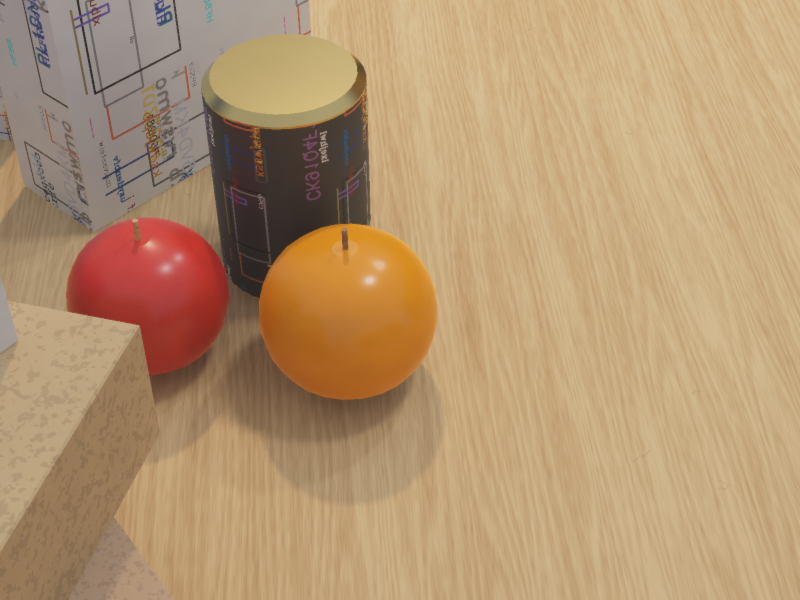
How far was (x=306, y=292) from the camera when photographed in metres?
0.56

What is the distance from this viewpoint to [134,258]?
0.57 m

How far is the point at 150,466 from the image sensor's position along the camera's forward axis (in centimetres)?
57.2

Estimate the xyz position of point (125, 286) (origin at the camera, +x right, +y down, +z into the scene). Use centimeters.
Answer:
(-11.6, -0.6, 56.8)

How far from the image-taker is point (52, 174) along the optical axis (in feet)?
2.26

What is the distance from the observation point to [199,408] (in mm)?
597

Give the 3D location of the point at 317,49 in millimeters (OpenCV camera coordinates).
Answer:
(-38, -114, 612)

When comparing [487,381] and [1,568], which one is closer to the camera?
[1,568]

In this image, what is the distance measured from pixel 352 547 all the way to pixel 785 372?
0.22 metres

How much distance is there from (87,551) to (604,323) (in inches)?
11.03

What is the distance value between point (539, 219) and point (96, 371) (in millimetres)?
307

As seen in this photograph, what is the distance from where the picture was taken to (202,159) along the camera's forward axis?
726 millimetres

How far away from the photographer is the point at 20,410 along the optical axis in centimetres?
43.7

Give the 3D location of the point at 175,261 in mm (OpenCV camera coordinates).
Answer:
(-96, -17, 577)

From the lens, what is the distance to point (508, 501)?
1.823 ft

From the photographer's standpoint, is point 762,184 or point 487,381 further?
point 762,184

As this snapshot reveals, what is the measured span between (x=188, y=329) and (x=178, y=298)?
1.5 cm

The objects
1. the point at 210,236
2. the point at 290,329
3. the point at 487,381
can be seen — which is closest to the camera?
the point at 290,329

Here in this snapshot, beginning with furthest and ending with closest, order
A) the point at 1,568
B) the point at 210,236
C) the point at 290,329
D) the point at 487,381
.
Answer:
the point at 210,236 > the point at 487,381 > the point at 290,329 > the point at 1,568

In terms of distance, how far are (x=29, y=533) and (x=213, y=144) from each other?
0.24 metres

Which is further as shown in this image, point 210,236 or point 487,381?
point 210,236

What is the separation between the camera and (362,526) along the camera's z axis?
0.55 m

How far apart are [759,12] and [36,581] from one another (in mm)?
609
